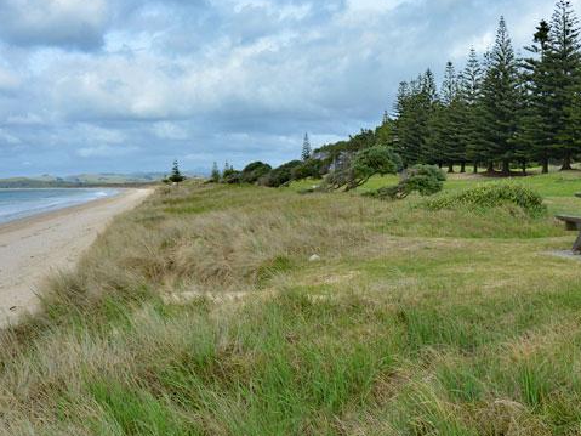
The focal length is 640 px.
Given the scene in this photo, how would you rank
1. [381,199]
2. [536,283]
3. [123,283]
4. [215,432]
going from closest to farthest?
[215,432] < [536,283] < [123,283] < [381,199]

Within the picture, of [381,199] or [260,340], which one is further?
[381,199]

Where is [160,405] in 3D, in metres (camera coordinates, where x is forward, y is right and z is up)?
(3.83, -0.74, -1.08)

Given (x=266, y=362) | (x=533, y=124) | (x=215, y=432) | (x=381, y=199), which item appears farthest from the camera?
(x=533, y=124)

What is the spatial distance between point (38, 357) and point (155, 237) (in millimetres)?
7385

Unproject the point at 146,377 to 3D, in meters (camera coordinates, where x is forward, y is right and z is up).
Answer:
(4.50, -0.97, -1.08)

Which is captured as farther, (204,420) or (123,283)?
(123,283)

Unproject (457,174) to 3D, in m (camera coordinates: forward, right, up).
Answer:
(52.08, 13.83, 3.60)

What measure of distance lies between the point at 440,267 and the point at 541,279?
4.88ft

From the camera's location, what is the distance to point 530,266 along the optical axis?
7473mm

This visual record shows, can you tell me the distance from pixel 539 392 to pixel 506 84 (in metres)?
47.8

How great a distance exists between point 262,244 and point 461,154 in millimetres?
48085

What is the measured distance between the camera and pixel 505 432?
3.12 metres

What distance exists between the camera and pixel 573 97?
135 feet

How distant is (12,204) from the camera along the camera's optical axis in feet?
197

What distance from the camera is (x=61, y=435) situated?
11.9ft

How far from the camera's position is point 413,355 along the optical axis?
14.6 feet

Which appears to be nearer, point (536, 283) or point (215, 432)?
point (215, 432)

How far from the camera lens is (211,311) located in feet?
19.1

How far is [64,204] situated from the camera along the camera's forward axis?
182ft

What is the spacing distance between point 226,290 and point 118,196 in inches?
2812

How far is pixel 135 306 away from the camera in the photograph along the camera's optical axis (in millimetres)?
6897

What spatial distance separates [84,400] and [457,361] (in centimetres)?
230
